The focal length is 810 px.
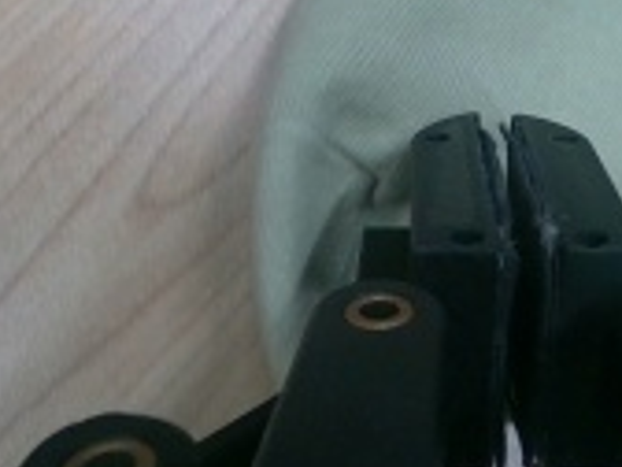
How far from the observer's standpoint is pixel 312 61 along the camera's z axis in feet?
0.329

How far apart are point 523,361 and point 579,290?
0.033 ft

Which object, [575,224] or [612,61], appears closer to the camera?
[575,224]

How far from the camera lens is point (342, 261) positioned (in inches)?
3.79

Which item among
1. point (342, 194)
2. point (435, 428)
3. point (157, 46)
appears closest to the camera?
point (435, 428)

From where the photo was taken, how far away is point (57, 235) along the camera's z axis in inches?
4.28

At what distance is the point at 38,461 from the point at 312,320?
0.023 meters

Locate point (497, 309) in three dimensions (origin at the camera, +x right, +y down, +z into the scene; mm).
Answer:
(18, 7, 75)

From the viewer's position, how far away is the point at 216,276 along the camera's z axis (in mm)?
108

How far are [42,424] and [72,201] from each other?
0.028 m

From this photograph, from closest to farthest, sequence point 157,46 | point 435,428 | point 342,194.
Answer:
point 435,428 < point 342,194 < point 157,46

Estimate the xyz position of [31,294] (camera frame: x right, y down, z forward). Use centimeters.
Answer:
(-3.4, 0.7, 10.6)

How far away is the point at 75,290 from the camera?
0.107 metres

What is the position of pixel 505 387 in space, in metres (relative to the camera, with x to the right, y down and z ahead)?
(0.019, 0.015, 0.078)

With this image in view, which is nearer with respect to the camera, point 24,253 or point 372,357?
point 372,357

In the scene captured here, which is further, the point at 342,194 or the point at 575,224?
the point at 342,194

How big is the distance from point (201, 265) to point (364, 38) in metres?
0.036

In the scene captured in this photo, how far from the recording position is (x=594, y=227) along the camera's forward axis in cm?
7.4

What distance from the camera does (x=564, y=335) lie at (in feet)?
0.239

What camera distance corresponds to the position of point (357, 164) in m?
0.099

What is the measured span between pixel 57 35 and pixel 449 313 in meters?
0.074

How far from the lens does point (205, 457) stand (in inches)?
2.52
